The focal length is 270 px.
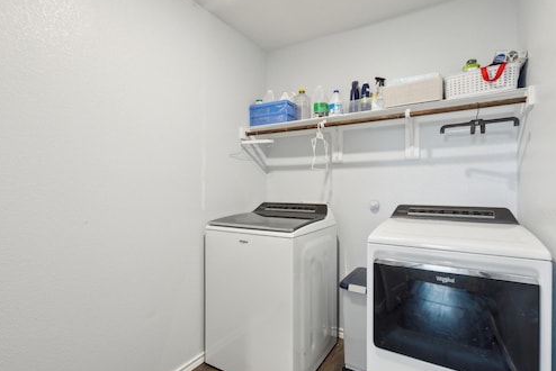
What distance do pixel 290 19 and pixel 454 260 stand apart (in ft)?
6.34

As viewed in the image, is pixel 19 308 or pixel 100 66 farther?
pixel 100 66

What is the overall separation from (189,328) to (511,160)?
7.46 ft

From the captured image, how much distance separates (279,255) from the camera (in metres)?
1.50

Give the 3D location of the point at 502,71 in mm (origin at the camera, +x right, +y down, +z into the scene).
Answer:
(1167, -591, 1345)

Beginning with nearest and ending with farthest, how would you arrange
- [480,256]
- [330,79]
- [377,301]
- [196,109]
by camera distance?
[480,256] < [377,301] < [196,109] < [330,79]

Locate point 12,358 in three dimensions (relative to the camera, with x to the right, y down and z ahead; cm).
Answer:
(-102, 67, 107)

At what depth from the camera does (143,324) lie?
1.51 metres

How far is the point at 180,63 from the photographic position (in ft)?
5.74

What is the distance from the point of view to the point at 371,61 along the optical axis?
6.66 ft

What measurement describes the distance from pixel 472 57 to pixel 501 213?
1.01 metres

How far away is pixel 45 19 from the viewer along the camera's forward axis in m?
1.18

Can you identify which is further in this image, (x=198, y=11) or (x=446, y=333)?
(x=198, y=11)

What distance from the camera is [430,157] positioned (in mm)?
1784

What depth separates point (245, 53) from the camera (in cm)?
230

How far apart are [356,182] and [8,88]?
1.94 metres

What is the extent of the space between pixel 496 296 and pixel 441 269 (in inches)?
8.0

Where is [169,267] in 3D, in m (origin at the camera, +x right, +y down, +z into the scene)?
(-0.65, 0.50, 1.65)

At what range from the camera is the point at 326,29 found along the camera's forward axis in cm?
214

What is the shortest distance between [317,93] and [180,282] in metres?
1.71

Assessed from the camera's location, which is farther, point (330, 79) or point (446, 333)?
point (330, 79)

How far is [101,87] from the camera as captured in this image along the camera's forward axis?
1.36 meters

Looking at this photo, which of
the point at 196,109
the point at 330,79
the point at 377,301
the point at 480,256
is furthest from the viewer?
the point at 330,79
